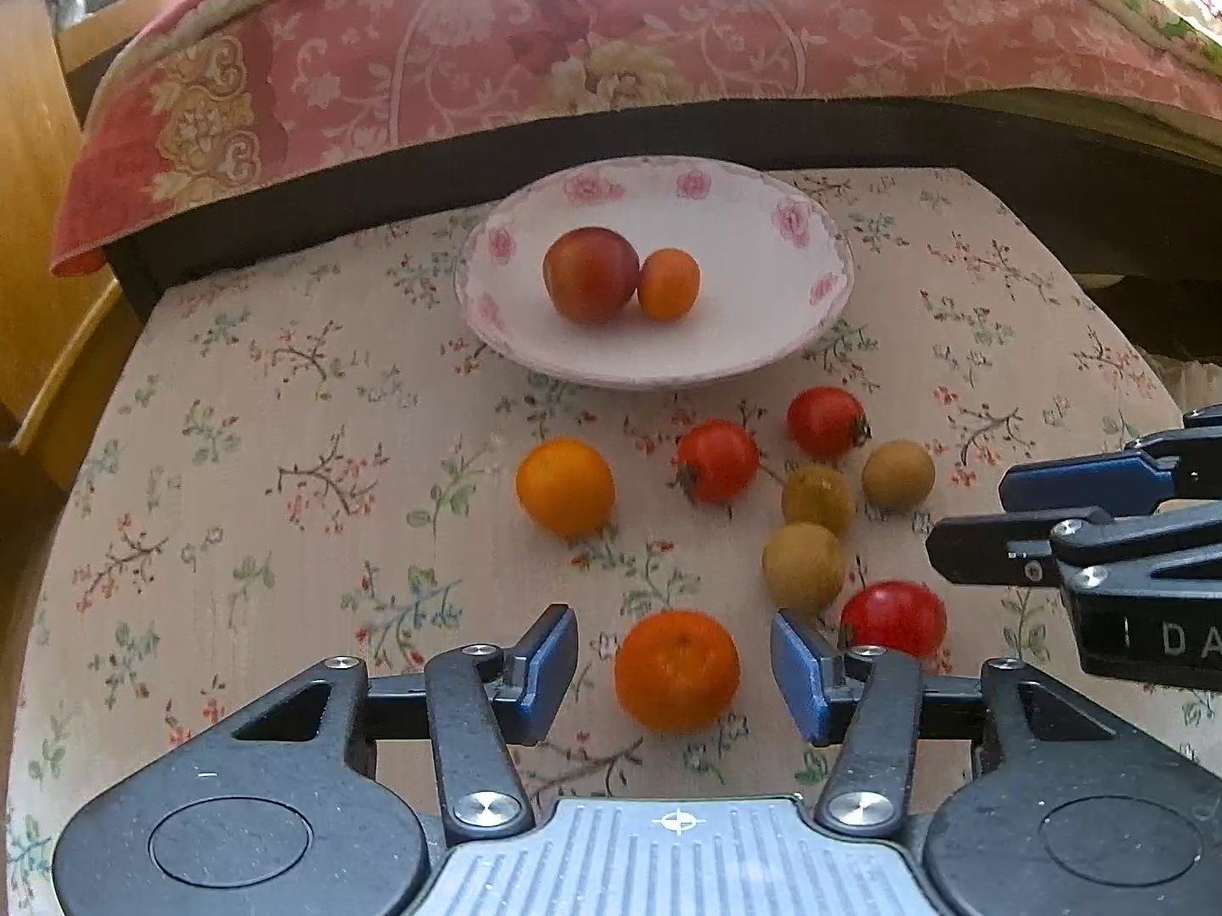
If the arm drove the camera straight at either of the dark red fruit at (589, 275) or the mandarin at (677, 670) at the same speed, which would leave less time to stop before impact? The mandarin.
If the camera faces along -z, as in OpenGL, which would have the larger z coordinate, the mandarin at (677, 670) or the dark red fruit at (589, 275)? The mandarin.
